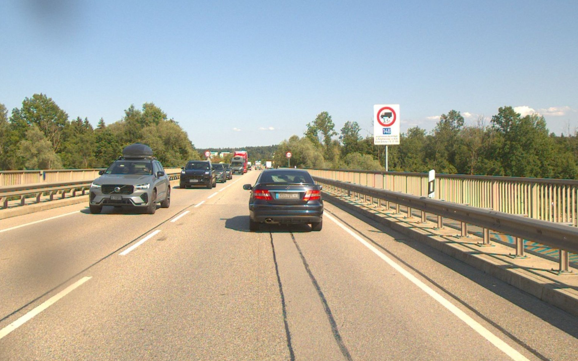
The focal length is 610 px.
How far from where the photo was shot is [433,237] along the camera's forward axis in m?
12.2

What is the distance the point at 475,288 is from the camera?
784 cm

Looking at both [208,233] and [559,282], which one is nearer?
[559,282]

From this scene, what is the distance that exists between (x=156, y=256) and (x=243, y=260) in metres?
1.50

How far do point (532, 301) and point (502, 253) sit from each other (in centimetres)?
258

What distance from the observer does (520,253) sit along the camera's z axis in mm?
9255

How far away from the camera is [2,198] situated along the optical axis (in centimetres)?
1656

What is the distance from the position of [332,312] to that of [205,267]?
3143 mm

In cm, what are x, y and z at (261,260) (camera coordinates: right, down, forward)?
(-46, 124, 1006)

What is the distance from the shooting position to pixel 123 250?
10924 mm

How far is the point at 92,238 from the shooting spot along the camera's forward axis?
12.7 m

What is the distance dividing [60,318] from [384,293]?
12.1 ft

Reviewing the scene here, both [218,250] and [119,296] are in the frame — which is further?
[218,250]

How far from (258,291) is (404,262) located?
11.0ft

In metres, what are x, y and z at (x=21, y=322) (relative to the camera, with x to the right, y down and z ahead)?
(-2.59, 1.31, 5.92)

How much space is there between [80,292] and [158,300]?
1062mm

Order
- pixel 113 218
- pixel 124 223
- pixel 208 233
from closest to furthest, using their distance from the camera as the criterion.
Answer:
pixel 208 233
pixel 124 223
pixel 113 218

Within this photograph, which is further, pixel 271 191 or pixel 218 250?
pixel 271 191

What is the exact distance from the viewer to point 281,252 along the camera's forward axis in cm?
1096

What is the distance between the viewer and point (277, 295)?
24.4ft

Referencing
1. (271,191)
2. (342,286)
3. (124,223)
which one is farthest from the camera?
(124,223)

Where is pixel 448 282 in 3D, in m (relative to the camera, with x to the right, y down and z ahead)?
(2.11, 1.30, 8.26)

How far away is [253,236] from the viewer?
523 inches
